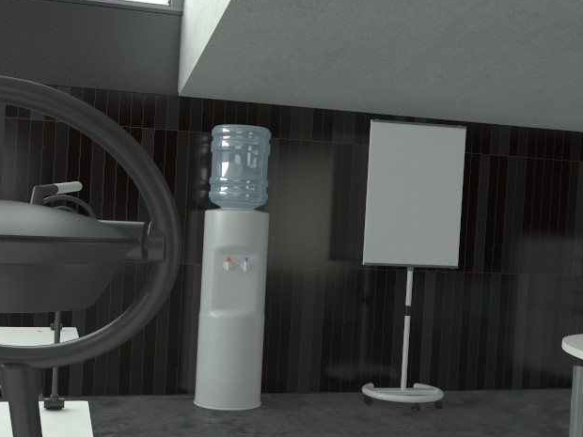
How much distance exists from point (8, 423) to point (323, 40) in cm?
310

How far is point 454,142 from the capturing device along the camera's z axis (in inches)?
221

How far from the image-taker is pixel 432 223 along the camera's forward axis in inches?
220

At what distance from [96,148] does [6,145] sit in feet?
1.79

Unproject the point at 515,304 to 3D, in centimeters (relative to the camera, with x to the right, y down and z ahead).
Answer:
(168, 65, 623)

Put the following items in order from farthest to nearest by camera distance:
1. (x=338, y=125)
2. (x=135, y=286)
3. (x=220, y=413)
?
1. (x=338, y=125)
2. (x=135, y=286)
3. (x=220, y=413)

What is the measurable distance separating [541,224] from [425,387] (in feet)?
5.19

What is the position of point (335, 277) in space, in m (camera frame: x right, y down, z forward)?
(0.31, 0.42, 5.83)

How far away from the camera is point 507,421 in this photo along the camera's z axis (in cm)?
517

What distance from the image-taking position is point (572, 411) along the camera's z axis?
133 inches

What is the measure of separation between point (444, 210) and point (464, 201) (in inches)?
22.2

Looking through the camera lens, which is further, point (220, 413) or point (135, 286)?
point (135, 286)

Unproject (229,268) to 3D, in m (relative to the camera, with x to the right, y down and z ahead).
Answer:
(-0.38, 0.31, 5.14)

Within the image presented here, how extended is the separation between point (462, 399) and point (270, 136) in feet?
7.49

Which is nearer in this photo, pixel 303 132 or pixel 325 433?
pixel 325 433

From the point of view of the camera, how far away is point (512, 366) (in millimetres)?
6243

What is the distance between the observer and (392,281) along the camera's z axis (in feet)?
19.5

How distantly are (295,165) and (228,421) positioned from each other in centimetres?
183

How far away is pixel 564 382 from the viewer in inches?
251

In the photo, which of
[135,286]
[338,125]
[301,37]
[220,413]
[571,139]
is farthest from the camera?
[571,139]

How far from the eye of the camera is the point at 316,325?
5.79 metres

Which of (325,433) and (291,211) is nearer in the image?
(325,433)

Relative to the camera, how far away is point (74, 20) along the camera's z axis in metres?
5.36
